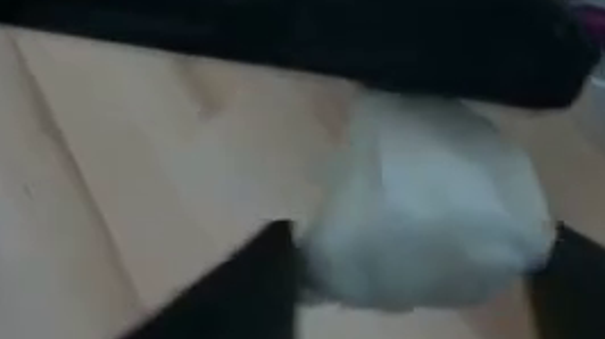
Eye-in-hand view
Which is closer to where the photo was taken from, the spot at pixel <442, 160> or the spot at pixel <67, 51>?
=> The spot at pixel <442, 160>.
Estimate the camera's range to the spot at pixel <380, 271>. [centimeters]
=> Around 9.4cm.
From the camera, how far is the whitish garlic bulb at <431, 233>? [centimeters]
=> Around 9.0cm.
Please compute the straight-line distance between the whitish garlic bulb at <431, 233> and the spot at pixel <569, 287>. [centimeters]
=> Around 1.8cm.
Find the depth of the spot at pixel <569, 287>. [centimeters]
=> Around 8.9cm.
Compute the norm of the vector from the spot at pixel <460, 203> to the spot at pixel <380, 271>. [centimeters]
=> Around 1.3cm.
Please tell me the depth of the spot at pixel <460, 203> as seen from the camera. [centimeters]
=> Around 9.1cm.
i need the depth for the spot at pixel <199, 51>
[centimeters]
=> Around 10.0cm.
